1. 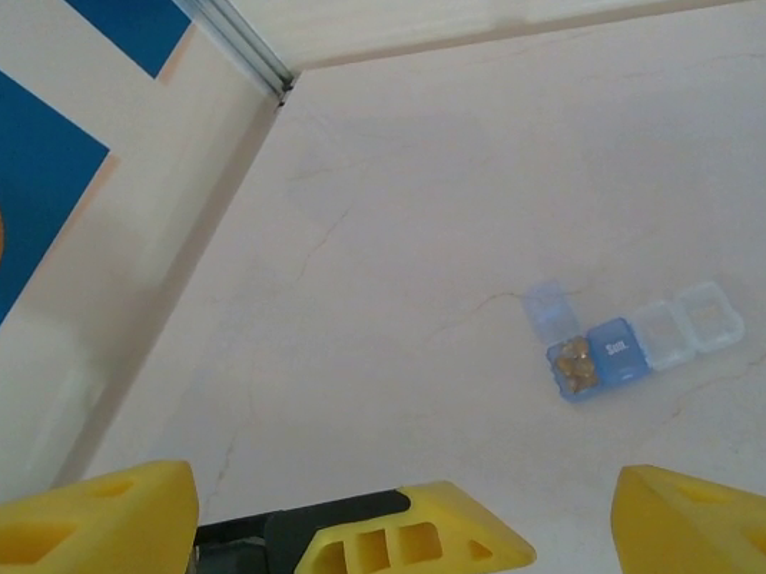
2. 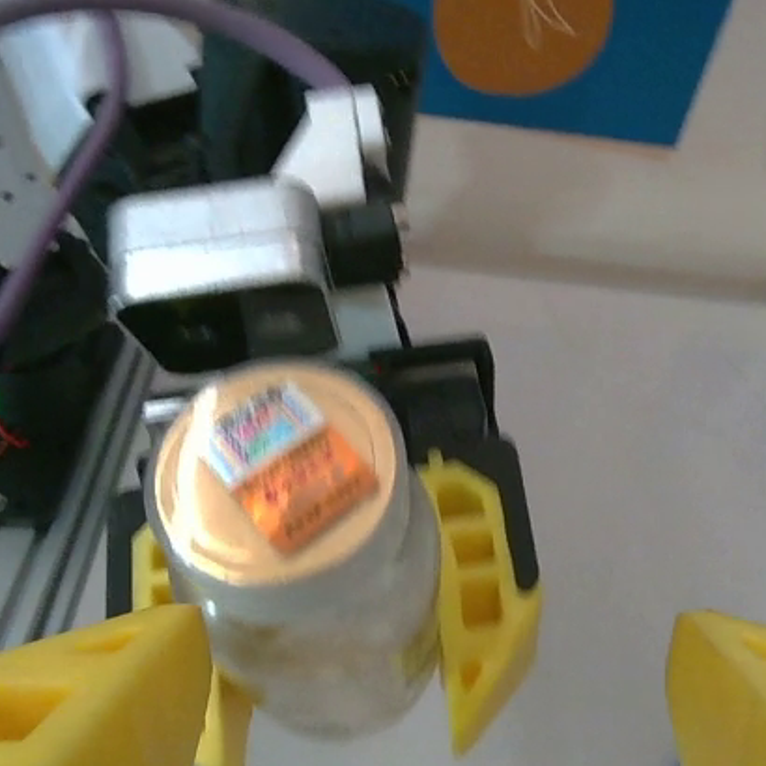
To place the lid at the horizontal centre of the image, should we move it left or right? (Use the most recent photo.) Right
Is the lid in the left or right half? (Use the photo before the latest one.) Right
